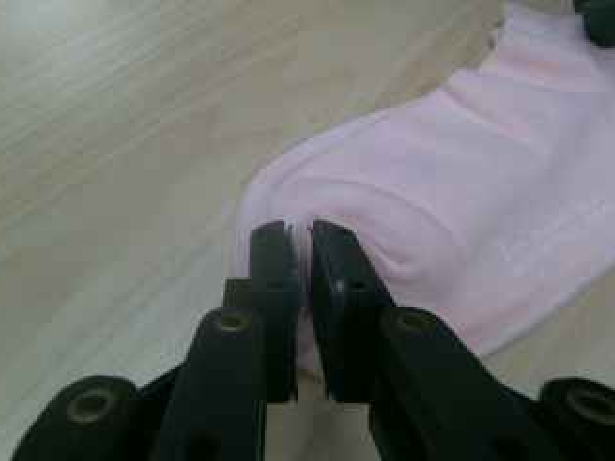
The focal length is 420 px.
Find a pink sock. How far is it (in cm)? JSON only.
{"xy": [492, 185], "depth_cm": 11.7}
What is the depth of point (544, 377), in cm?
11.0
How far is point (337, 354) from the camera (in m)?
0.075
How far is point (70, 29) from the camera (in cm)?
15.5
